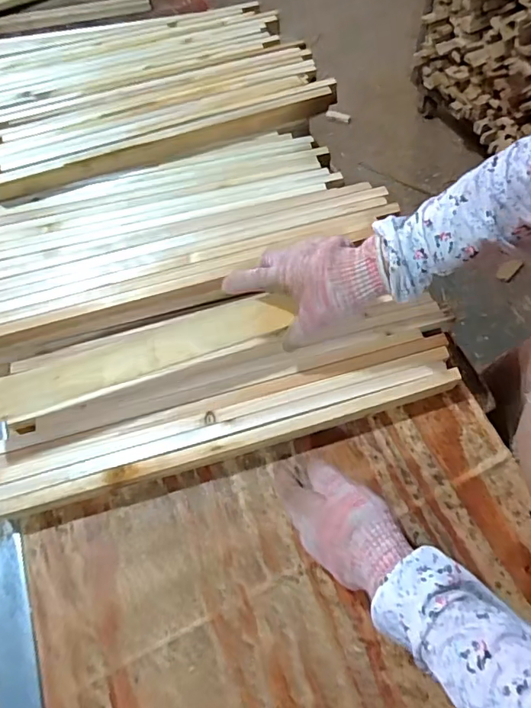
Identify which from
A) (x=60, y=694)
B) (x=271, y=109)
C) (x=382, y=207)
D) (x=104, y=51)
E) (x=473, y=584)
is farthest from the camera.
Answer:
(x=104, y=51)

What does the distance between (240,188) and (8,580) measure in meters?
0.525

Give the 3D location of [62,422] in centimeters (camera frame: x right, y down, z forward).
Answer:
(-20.8, 6.4, 56.1)

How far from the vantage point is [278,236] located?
0.605 m

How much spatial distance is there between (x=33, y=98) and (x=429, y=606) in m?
0.830

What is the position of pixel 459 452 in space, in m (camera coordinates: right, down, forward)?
(0.219, 0.105, 0.554)

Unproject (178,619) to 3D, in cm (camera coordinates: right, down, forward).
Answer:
(-7.6, 23.9, 51.3)

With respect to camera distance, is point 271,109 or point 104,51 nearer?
point 271,109

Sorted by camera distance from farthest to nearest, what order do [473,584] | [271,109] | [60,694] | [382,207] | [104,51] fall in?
[104,51]
[271,109]
[382,207]
[60,694]
[473,584]

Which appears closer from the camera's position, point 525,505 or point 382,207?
point 525,505

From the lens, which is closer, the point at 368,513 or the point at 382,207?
the point at 368,513

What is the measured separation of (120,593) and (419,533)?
0.969ft

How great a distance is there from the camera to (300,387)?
560 mm

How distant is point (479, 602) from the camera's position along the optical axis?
1.291 ft

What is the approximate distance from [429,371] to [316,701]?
321 millimetres

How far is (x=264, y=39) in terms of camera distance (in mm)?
786

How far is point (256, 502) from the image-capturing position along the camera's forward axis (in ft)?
1.815

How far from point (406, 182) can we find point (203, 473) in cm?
137.2

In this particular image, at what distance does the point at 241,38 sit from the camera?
2.593 feet

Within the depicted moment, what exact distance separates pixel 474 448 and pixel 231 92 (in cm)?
60.7

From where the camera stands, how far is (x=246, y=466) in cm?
56.9

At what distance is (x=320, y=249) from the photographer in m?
0.502

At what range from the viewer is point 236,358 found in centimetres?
57.8
